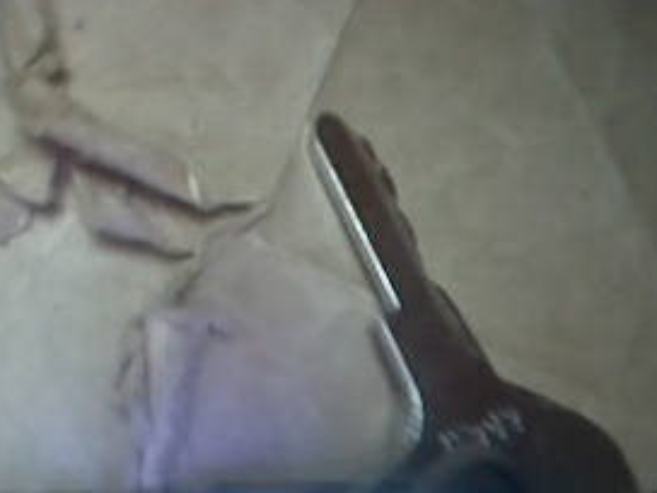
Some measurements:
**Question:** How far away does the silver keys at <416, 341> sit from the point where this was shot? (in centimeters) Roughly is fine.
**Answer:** 8

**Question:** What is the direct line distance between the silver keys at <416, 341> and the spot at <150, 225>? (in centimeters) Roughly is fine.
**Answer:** 3

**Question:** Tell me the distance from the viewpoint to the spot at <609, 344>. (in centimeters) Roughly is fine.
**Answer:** 8

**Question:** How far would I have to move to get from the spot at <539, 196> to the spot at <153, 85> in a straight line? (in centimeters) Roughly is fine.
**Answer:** 4

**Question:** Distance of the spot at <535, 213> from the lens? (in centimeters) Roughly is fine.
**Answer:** 8

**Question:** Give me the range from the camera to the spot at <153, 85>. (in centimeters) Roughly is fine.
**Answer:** 7

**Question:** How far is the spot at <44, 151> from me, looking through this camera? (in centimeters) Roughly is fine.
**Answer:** 7

